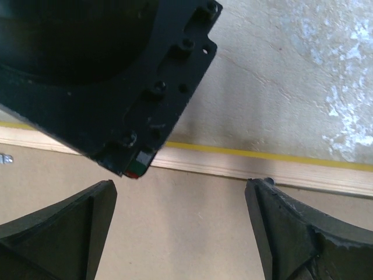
[request] Would the gripper still be short of the small metal clip at (3, 158) after advancing 10 centimeters in the direction it points?
A. Yes
B. No
[reply] B.
[request] how far is the backing board at (177, 234) off the gripper centerline, left or right (cm)?
[reply] Left: 0.5 centimeters
[request] Sideways move to line up with the small metal clip at (3, 158), please.
A. left: 17.2 centimeters
B. right: 17.2 centimeters
[reply] A.
